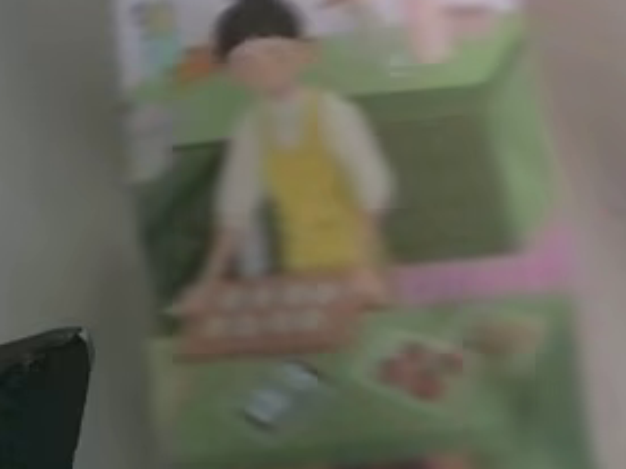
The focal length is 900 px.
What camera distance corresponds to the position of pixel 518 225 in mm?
133

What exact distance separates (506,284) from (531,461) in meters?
0.03

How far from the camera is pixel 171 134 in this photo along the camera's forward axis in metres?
0.14

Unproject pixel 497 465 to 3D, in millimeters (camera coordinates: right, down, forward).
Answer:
(25, 32, 120)

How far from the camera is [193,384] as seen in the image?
0.402 feet

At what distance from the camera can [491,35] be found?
5.74 inches

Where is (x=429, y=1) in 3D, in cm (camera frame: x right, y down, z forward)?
(1.8, -3.7, 14.5)

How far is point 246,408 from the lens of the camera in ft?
0.40

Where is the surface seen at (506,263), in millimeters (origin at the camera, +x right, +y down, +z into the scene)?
(28, 4, 131)

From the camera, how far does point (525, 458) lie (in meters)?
0.12

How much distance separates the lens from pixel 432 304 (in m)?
0.13

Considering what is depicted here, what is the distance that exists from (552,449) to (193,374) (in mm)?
50

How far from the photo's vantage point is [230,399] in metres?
0.12

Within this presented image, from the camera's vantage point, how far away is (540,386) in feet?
0.41
